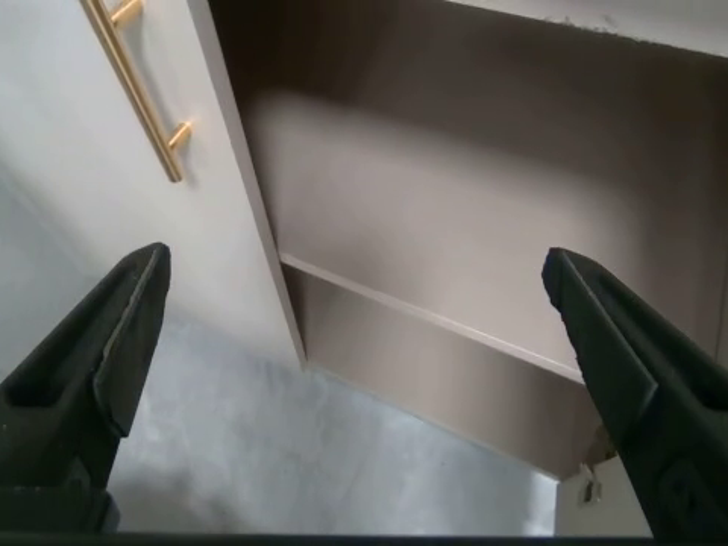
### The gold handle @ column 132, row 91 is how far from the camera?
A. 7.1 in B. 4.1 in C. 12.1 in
C. 12.1 in

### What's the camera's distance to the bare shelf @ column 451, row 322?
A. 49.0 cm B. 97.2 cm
A. 49.0 cm

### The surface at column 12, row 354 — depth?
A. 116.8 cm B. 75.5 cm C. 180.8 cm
B. 75.5 cm

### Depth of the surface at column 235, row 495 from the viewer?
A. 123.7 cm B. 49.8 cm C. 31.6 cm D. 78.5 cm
D. 78.5 cm

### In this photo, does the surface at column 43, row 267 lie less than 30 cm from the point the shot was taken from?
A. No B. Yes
A. No

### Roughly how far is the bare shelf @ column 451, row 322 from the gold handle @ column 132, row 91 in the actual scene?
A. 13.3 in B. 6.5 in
A. 13.3 in

